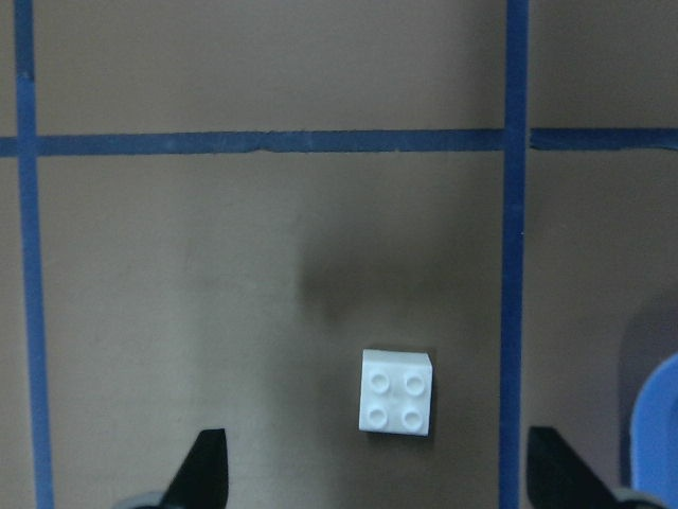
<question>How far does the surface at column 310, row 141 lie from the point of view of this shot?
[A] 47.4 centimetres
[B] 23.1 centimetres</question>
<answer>B</answer>
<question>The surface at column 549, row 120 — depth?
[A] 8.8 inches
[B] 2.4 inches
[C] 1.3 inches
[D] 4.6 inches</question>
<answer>A</answer>
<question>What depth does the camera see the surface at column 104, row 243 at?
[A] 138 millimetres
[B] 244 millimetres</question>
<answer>B</answer>
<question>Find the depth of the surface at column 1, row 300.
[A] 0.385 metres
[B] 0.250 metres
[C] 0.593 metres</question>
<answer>B</answer>
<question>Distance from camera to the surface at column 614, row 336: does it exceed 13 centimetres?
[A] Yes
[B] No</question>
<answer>A</answer>
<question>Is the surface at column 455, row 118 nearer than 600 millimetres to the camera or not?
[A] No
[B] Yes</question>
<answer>B</answer>
